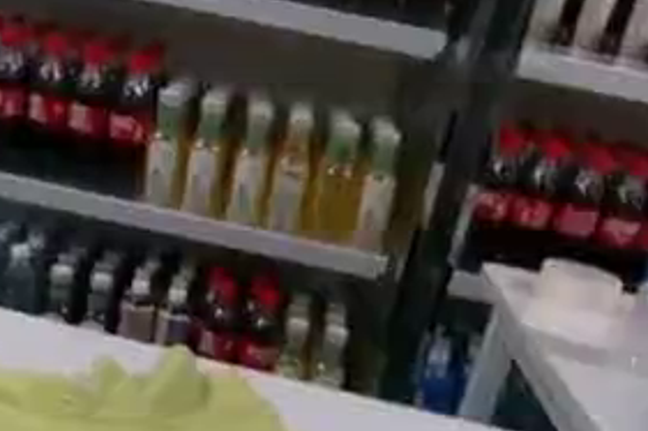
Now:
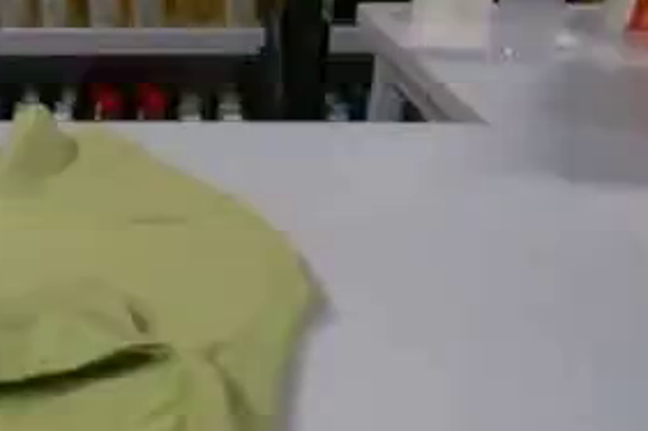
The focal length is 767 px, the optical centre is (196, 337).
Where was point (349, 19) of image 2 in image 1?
[472, 271]
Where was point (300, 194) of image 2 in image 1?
out of view
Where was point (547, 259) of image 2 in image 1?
out of view
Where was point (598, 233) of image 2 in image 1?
out of view
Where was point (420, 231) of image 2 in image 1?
out of view
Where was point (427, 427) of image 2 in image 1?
out of view
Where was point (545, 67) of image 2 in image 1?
out of view
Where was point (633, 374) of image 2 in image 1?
out of view
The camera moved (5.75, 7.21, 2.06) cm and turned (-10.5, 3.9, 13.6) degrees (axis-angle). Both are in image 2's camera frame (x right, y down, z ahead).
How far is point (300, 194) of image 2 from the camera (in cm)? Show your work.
Same point in image 1: out of view, so can't triangulate
Depth by eye ≈ 45.4 cm
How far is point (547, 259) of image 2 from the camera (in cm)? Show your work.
Same point in image 1: out of view, so can't triangulate
Depth by eye ≈ 38.9 cm
